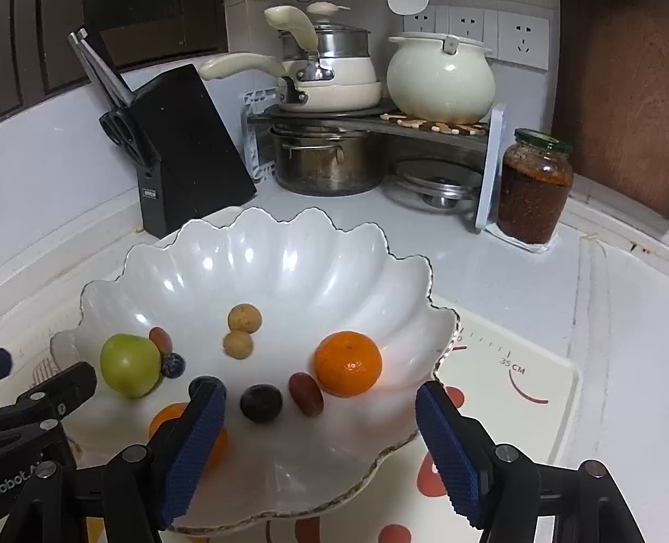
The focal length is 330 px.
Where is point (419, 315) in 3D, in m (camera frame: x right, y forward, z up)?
(0.060, 0.229, -0.031)

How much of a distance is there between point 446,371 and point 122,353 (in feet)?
0.804

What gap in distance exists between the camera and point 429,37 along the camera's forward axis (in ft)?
1.140

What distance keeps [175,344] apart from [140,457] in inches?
8.51

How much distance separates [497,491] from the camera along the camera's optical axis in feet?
0.193

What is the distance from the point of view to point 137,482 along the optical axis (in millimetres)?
55

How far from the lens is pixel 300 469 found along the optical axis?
0.177 m

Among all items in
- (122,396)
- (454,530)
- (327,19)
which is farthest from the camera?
(327,19)

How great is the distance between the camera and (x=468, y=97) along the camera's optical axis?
1.249 ft

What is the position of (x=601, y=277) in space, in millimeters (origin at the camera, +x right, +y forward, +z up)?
(368, 352, 1)

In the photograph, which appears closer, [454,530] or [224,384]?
[454,530]

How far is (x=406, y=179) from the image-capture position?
0.457 meters

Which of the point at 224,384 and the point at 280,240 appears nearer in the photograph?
the point at 224,384

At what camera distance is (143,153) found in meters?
0.362

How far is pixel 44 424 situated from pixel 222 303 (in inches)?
9.15

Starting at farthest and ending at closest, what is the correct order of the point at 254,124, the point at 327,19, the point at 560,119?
the point at 254,124 > the point at 327,19 > the point at 560,119

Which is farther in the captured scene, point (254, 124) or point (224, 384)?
point (254, 124)

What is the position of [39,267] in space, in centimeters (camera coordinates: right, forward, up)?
(-42.2, 34.2, 1.6)

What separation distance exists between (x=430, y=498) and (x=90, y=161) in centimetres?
55.8

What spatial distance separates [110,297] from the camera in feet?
0.796

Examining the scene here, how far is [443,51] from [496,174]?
0.583ft

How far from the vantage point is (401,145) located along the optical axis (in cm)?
55.2

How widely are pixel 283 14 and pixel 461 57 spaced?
0.757 feet
